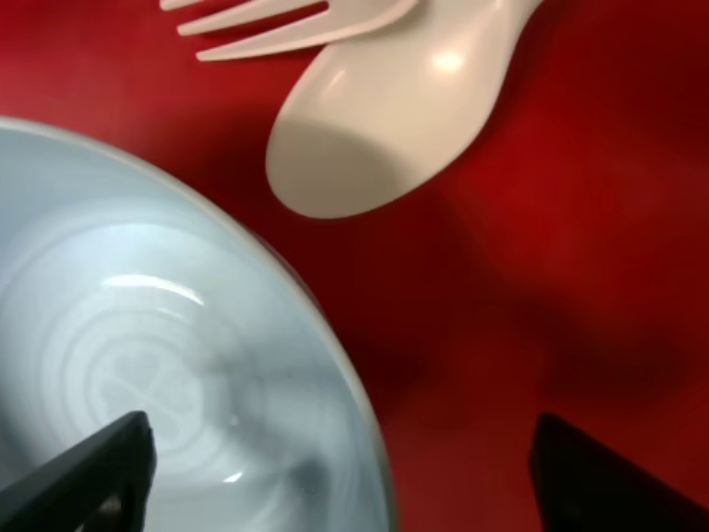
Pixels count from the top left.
Point column 61, row 334 appears at a camera distance of eleven centimetres.
Point column 687, row 302 is at a depth of ten centimetres.
The distance between the lens and point column 179, row 113 is ten centimetres.
The distance between the lens and point column 288, row 70 is ten centimetres.
